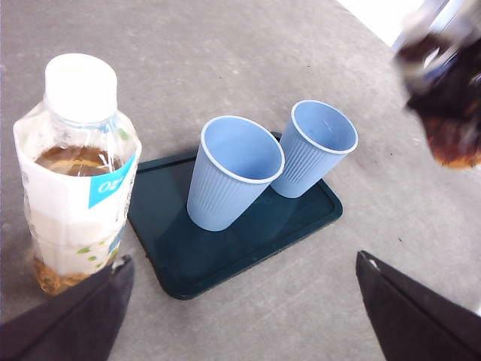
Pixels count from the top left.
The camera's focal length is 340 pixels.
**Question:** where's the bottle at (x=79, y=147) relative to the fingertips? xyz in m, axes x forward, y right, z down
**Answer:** 0.047, -0.084, -0.047

